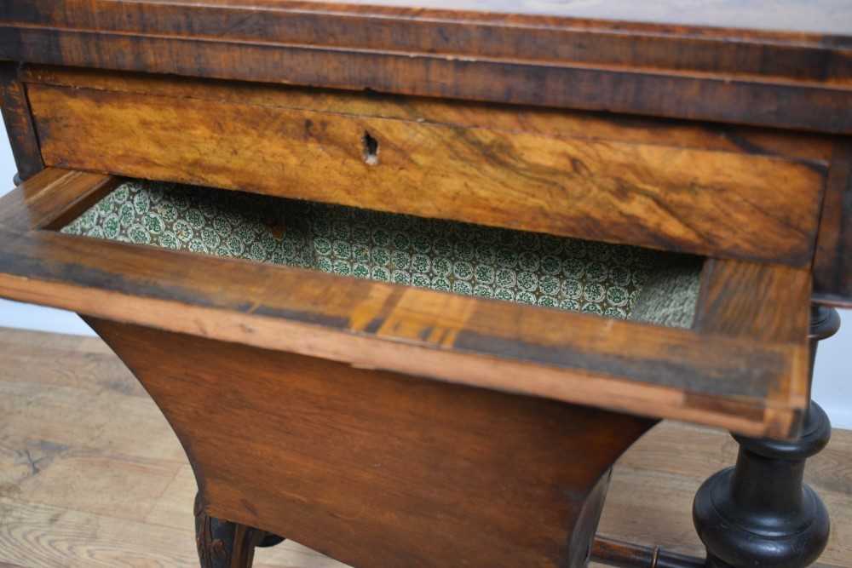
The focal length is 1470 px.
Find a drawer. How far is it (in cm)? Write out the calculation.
Position in the image: (446, 163)
Edges: (34, 115), (821, 198)
Span in the image = sqrt((821 - 34)**2 + (198 - 115)**2) = 791 px
True span ~ 47.0 cm
Depth = focal length * true span / span in the image = 1470 * 47.0 / 791 = 87.3 cm
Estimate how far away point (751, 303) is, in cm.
79.7
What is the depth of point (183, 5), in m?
0.87
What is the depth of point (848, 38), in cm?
77.7
